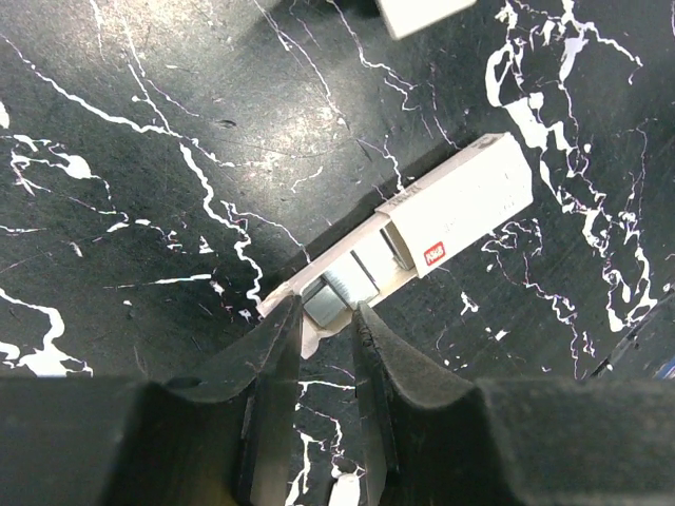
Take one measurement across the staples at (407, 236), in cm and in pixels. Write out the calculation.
Real span ≈ 9.6 cm
Opposite edges: (306, 305), (525, 157)
Span in the image = √((525 − 306)² + (305 − 157)²) = 264 px
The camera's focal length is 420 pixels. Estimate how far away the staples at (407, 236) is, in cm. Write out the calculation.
Distance from the camera = focal length × real span ÷ span in the image = 420 × 9.6 ÷ 264 = 15.3 cm
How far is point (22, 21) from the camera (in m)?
0.10
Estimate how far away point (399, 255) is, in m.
0.15
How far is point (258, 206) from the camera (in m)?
0.14
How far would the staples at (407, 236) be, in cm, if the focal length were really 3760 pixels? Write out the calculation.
Distance from the camera = focal length × real span ÷ span in the image = 3760 × 9.6 ÷ 264 = 136.7 cm
